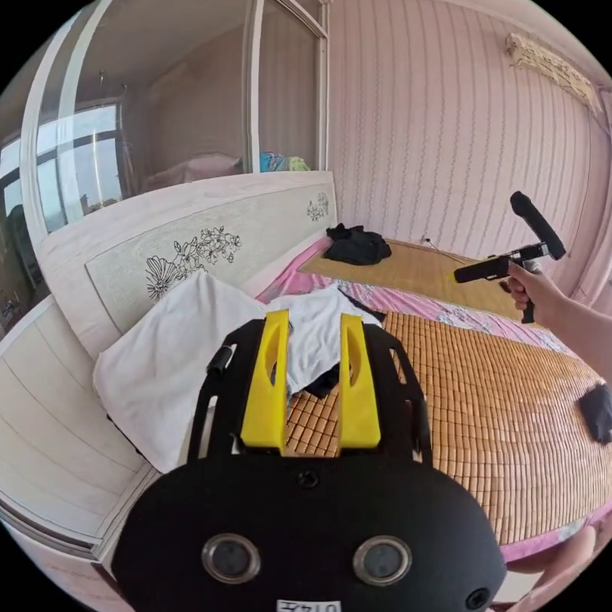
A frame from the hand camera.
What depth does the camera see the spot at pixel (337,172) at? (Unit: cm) 175.9 cm
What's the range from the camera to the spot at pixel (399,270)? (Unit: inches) 53.5 in
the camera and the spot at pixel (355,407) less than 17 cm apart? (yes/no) yes
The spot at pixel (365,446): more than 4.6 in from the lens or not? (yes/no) no
